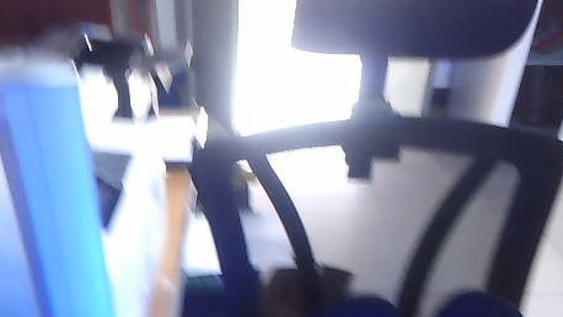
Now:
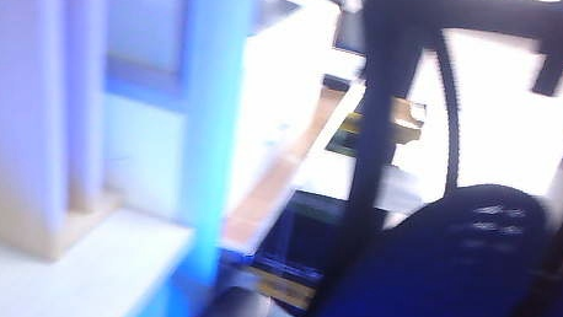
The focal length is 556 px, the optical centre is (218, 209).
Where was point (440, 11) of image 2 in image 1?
[255, 147]
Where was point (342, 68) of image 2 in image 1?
[176, 140]
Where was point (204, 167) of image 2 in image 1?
out of view
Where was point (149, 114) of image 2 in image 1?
out of view
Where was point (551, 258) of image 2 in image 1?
out of view
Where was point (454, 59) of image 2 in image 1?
[278, 179]
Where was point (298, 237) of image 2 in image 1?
[187, 307]
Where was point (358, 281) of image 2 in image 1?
out of view
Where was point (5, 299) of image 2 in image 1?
out of view
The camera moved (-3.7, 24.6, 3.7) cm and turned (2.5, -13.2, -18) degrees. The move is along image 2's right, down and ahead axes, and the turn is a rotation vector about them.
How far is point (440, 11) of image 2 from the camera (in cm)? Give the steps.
Match in image 1: (255, 147)
Lens distortion: small
With the camera's turn undone = (255, 147) rotated by (-2.5, 13.2, 18) degrees = (400, 205)
Parallax in y = 205 - 11 = 194 px
Pixels from centre = 205 - 209 = -4 px
Depth = (focal length * move down - pixels from centre * move ahead) / parallax = (556 * 24.6 - (-4) * 3.7) / 194 = (13677.6 - (-14.8)) / 194 = 13692.4 / 194 = 70.6 cm
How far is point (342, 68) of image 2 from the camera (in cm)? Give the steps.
Match in image 1: (176, 140)
Lens distortion: small
With the camera's turn undone = (176, 140) rotated by (-2.5, 13.2, 18) degrees = (323, 174)
Parallax in y = 174 - 68 = 106 px
Pixels from centre = 174 - 209 = -35 px
Depth = (focal length * move down - pixels from centre * move ahead) / parallax = (556 * 24.6 - (-35) * 3.7) / 106 = (13677.6 - (-129.5)) / 106 = 13807.1 / 106 = 130.3 cm
